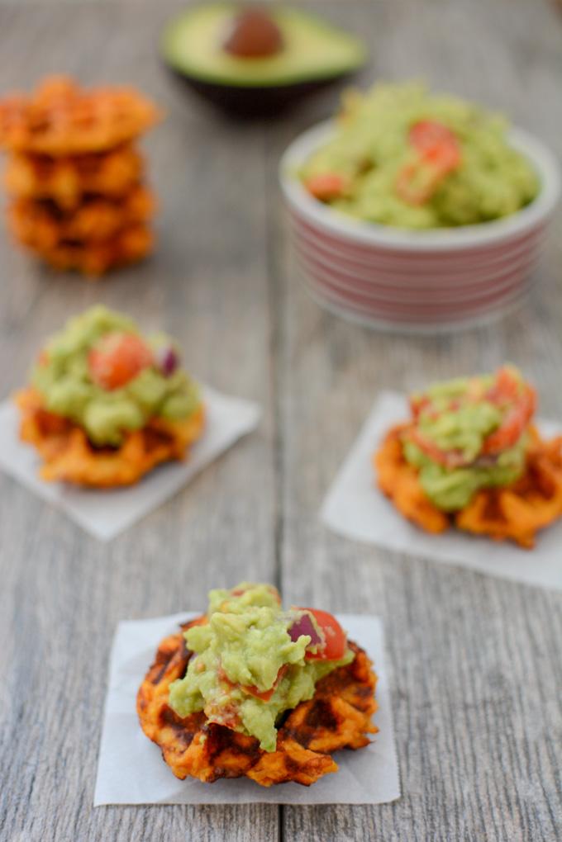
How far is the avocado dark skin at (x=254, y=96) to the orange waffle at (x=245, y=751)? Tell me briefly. Just about 0.366 m.
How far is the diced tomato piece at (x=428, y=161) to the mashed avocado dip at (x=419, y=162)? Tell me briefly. Just about 0.003 m.
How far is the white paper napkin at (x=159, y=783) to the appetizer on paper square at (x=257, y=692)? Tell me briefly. Just about 0.039 m.
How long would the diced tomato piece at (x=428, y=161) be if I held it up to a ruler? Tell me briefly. 0.030 m end to end.
